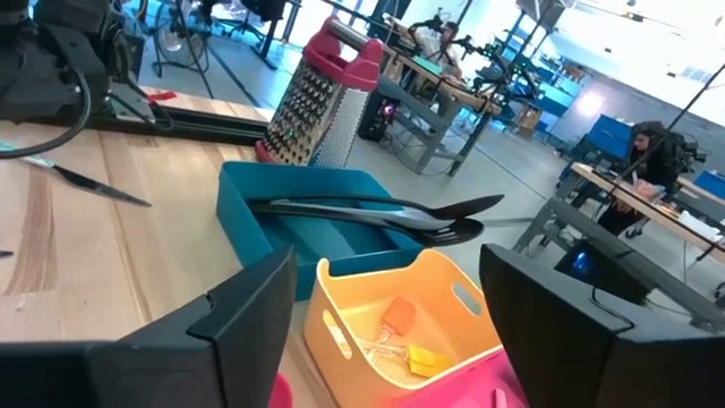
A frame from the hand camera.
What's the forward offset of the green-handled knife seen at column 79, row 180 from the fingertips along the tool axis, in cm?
29.6 cm
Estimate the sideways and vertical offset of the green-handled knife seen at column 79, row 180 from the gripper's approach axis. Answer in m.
0.328 m to the left, 0.068 m down
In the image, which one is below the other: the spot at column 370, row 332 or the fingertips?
the spot at column 370, row 332
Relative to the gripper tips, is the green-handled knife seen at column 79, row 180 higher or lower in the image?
higher
